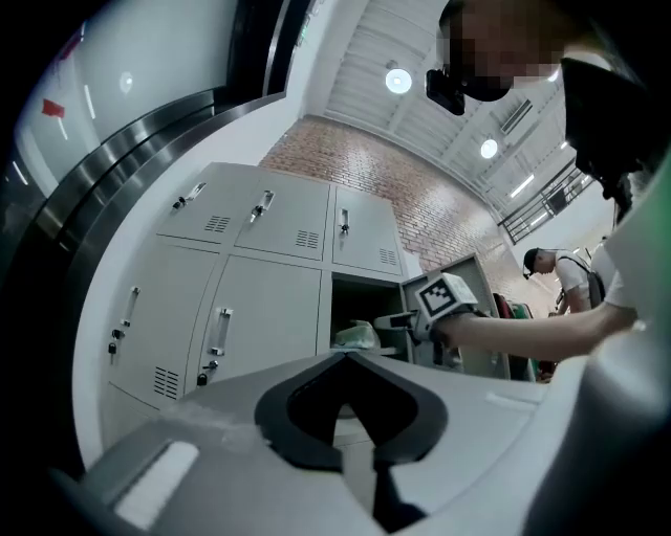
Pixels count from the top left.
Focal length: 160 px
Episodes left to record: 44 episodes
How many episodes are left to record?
44 episodes
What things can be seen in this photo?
There are grey metal lockers with keys, a brick wall, ceiling lights, two people, a handheld device with a patterned marker, and black gripper jaws.
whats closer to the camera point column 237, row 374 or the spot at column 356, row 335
point column 237, row 374
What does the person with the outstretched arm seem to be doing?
Handling something at an open locker
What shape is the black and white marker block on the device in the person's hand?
It is shaped like a cube.
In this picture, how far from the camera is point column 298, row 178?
approx. 64.0 cm
